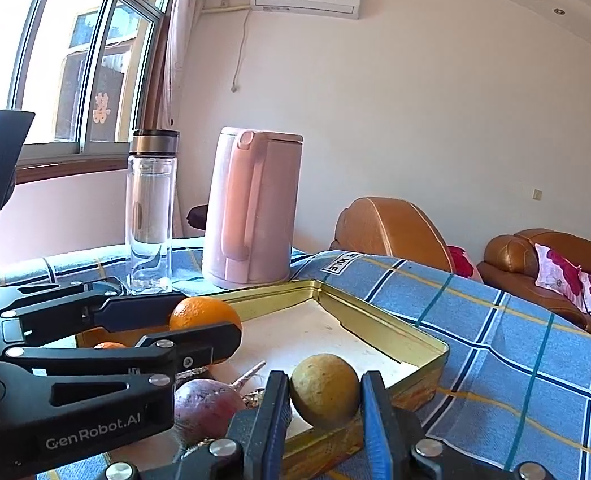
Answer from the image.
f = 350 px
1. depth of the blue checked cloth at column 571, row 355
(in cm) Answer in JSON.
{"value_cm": 28.9}
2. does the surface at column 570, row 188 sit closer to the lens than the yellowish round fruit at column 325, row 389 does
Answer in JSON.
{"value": false}
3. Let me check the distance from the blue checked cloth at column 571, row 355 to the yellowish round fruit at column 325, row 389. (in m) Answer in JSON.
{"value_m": 0.366}
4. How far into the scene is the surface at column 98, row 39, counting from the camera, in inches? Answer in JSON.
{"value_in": 54.5}
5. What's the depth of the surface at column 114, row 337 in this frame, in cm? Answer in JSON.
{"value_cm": 19.2}
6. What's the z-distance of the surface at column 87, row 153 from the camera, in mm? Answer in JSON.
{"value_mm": 1575}
